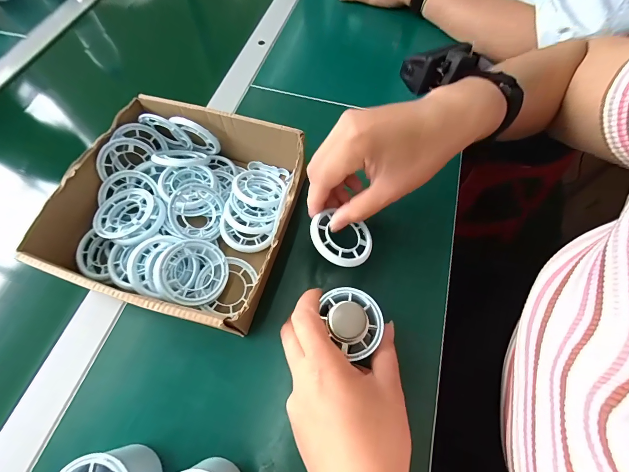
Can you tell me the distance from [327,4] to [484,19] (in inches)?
10.80

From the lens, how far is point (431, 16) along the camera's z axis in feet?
1.546

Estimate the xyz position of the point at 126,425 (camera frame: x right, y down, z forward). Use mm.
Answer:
(-158, 159, 254)

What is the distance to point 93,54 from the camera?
72.1cm

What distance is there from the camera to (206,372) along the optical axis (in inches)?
10.66

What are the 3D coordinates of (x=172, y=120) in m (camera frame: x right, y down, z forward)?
(-0.146, -0.119, 0.312)

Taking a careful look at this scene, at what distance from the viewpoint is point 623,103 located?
0.752 feet

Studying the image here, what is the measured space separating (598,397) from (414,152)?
6.78 inches

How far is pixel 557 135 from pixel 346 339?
1.028 feet

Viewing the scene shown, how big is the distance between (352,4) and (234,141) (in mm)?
373

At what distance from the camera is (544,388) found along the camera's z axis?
191mm

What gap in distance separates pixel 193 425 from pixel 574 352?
28.1 cm

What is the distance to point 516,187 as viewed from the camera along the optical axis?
2.650ft

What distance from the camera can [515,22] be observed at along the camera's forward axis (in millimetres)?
414

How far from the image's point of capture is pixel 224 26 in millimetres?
797

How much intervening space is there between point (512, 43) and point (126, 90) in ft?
2.879

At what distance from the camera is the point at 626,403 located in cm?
14.1

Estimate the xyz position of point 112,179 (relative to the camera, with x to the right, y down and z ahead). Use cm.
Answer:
(-20.4, -5.7, 30.5)

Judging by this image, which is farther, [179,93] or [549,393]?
[179,93]

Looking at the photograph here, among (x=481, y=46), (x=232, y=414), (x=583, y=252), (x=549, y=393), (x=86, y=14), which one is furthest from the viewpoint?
(x=86, y=14)

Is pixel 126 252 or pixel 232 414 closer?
pixel 232 414

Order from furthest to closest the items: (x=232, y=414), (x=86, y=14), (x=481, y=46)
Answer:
(x=86, y=14), (x=481, y=46), (x=232, y=414)

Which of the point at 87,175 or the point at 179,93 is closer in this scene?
the point at 87,175
